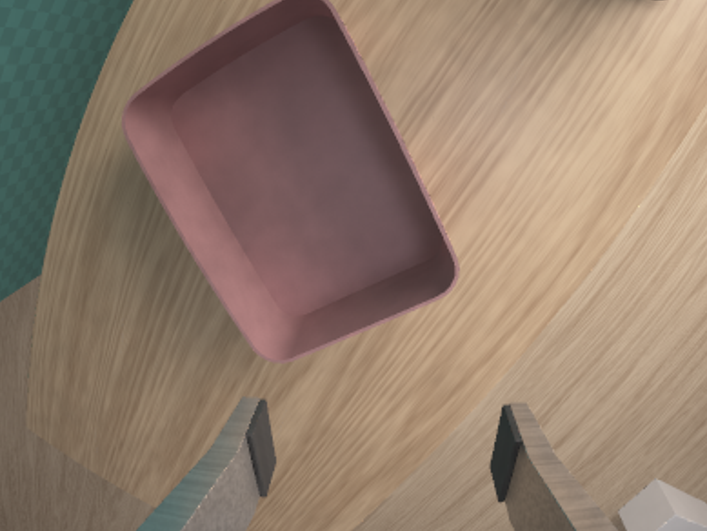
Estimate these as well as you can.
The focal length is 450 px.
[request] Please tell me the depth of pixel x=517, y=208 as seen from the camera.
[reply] 412 mm
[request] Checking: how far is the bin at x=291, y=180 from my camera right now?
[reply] 416 mm
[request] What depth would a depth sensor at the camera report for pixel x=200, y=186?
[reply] 413 mm
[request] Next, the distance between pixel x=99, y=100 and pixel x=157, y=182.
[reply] 162 mm
